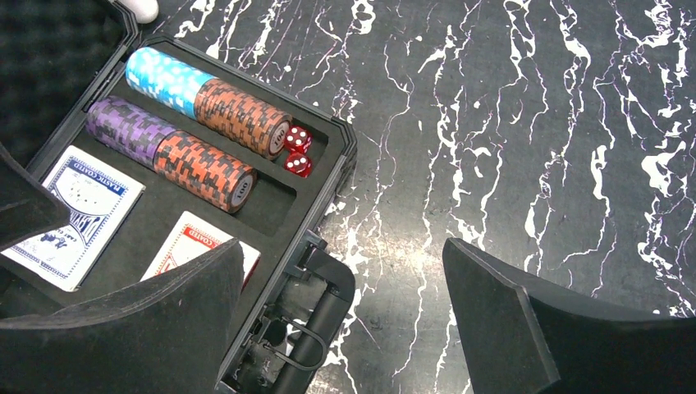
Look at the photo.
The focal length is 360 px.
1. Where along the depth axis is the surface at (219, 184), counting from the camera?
It's roughly 25.6 cm from the lens.
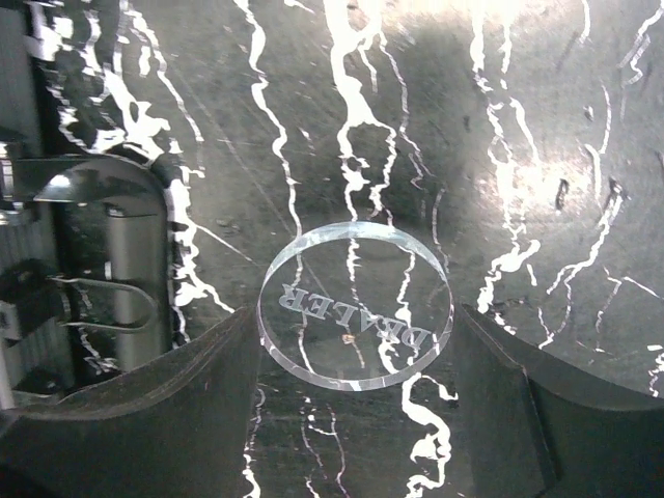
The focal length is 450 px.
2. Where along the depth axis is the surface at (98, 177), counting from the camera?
It's roughly 19.1 cm from the lens.
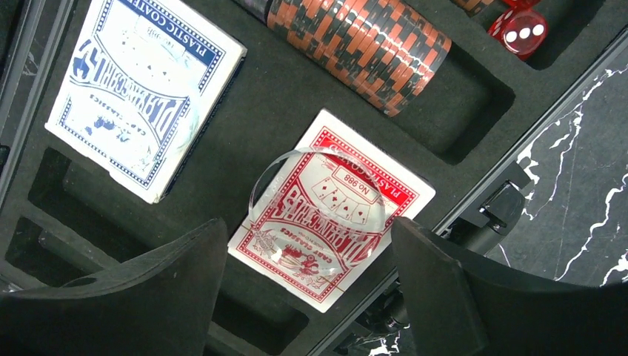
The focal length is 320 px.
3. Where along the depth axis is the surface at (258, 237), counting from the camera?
It's roughly 16.5 cm from the lens.
